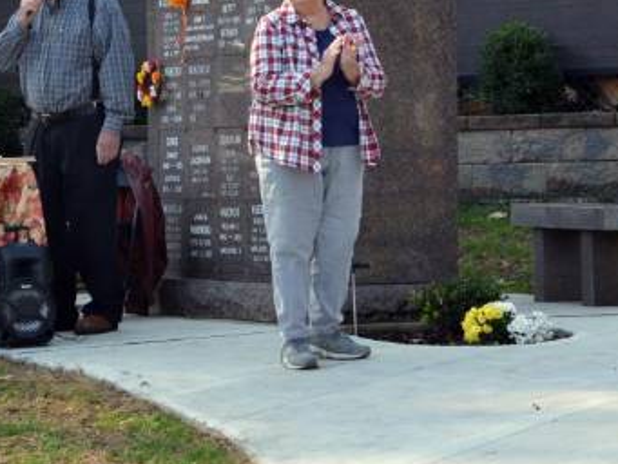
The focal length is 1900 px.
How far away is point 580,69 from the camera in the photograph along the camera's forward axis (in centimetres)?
1478

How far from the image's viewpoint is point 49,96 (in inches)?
400

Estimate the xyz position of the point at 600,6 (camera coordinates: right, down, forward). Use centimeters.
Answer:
(227, -175, 1462)

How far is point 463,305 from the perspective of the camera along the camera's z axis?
9534 millimetres

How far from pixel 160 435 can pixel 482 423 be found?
4.03 ft

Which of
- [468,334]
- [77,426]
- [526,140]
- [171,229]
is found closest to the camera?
[77,426]

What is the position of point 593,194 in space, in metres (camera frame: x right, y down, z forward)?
(2.17, -0.28, 14.41)

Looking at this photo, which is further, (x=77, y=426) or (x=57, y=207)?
(x=57, y=207)

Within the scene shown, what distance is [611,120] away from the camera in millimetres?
14301

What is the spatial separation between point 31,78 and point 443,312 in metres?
2.57

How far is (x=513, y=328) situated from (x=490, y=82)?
5.83 metres

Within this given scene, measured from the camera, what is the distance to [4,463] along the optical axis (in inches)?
272

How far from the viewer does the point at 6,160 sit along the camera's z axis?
9.99 metres

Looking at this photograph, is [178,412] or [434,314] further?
[434,314]

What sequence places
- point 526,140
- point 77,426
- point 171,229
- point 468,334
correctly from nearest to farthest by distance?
point 77,426 → point 468,334 → point 171,229 → point 526,140

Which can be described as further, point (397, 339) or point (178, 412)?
point (397, 339)

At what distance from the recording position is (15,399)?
8.20 m

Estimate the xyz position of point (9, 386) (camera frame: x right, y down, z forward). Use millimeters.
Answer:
(-1321, 684, 8522)

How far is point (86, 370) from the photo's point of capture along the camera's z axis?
8872 millimetres

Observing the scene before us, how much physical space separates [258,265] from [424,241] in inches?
36.6

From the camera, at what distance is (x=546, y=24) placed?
583 inches

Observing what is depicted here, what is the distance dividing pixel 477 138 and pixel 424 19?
15.3 feet

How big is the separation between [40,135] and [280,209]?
90.4 inches
